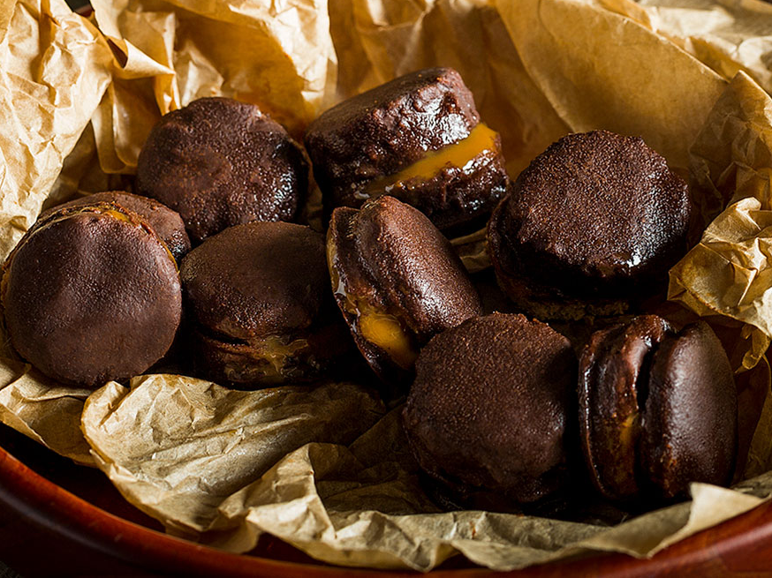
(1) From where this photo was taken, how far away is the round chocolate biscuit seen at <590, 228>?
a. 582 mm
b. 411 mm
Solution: b
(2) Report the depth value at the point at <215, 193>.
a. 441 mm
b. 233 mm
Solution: a
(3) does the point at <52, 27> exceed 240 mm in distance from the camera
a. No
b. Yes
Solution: b
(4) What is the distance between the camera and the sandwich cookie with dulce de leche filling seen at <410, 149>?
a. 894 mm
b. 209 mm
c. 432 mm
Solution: c
